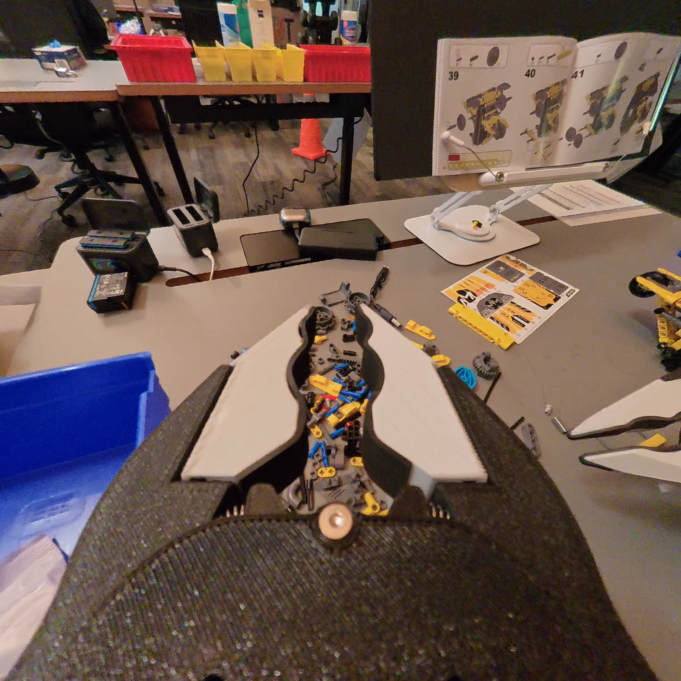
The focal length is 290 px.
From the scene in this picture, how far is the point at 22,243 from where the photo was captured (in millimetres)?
1664

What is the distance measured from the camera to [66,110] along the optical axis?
1116mm

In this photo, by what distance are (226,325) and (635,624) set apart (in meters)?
0.45

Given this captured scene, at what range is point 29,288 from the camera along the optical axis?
14.53 inches

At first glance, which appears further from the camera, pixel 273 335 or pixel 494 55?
pixel 494 55

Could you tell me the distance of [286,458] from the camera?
6.8 centimetres

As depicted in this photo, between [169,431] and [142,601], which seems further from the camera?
[169,431]

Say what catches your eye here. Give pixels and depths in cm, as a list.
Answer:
- black box (339, 239): 47.2 cm
- sticker sheet (510, 294): 43.7 cm
- white stand (471, 232): 53.0 cm
- open instruction booklet (545, 106): 35.2 cm
- orange cone (309, 138): 274.3 cm

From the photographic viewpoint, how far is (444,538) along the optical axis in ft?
0.16

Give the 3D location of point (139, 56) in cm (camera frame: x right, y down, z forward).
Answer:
(-75.6, -106.8, 107.3)

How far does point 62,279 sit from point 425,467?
542 mm

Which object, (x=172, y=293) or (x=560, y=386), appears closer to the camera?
(x=560, y=386)

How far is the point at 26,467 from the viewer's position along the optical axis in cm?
23.4

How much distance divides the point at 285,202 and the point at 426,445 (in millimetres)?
2464

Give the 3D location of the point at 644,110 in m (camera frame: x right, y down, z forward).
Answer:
(0.428, -0.325, 0.403)

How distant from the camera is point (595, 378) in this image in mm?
341

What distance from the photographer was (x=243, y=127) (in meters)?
3.39

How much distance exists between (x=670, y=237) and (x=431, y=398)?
0.86m
